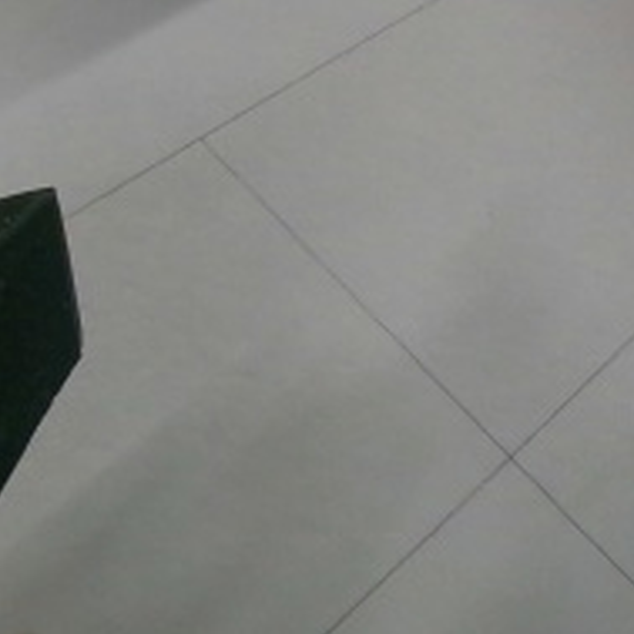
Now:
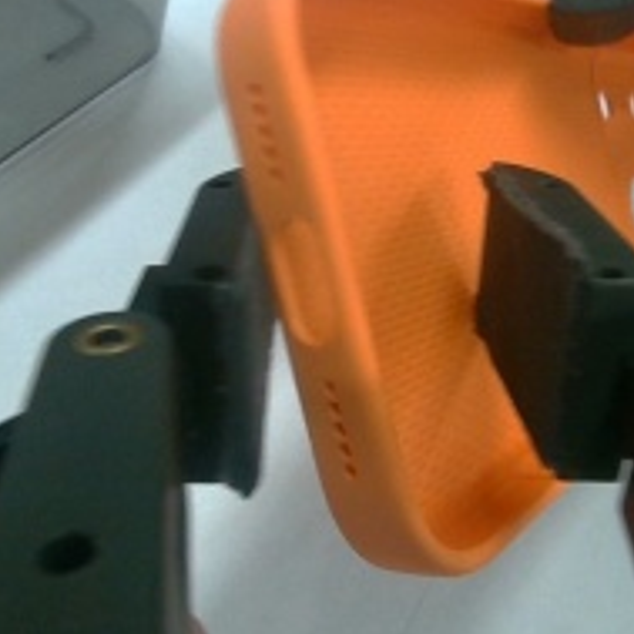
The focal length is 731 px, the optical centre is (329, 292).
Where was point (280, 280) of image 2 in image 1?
moved
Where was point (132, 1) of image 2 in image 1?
out of view
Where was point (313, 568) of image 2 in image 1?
out of view
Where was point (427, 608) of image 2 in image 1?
out of view
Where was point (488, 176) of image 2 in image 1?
on the gripper
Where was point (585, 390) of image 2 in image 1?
on the gripper
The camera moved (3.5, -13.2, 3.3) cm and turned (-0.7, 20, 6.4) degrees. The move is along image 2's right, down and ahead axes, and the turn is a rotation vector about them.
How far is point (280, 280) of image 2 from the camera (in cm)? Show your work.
In image 1: it moved, so can't triangulate
Depth by eye ~ 8.3 cm
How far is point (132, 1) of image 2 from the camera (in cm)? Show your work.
In image 1: out of view, so can't triangulate
Depth by eye ~ 23.7 cm
